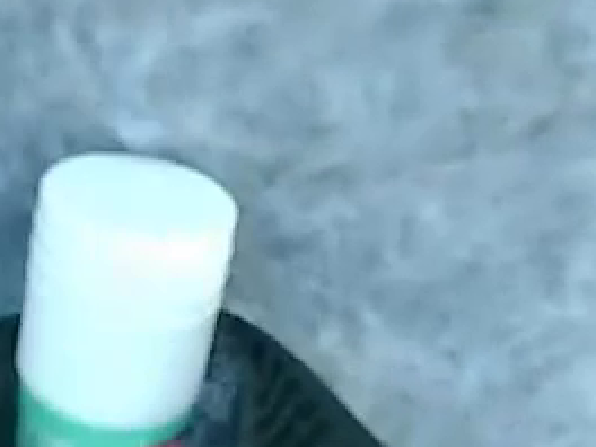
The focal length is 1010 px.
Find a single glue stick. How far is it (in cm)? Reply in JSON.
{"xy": [125, 253], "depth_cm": 9.5}
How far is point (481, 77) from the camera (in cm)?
10.7
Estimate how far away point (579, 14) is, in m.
0.10
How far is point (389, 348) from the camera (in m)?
0.12
